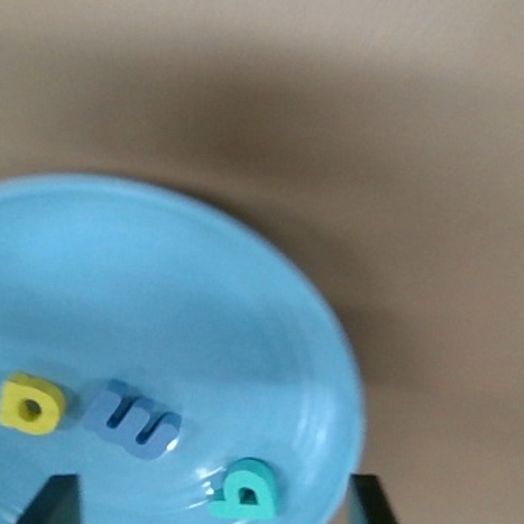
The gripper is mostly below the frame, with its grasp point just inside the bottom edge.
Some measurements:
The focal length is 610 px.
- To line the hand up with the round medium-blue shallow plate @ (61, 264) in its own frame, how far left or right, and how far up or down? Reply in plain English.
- The sideways and vertical offset from the gripper's axis to the round medium-blue shallow plate @ (61, 264) is 0.062m left and 0.059m up.
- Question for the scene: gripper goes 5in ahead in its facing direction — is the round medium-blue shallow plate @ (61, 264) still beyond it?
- No.
